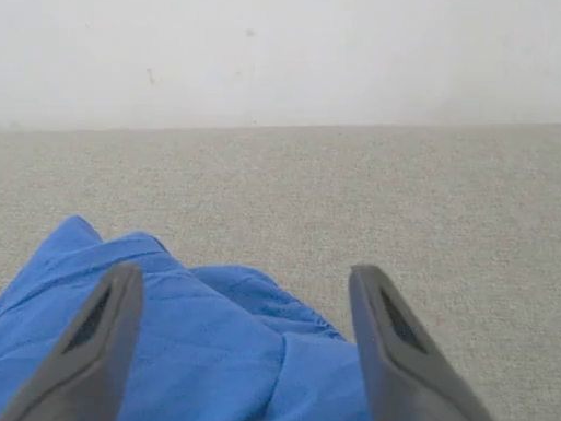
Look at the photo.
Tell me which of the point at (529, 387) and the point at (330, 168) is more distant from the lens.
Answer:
point at (330, 168)
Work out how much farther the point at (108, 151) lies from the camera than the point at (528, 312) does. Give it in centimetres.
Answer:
17.1
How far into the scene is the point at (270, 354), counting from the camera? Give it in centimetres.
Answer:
20.8
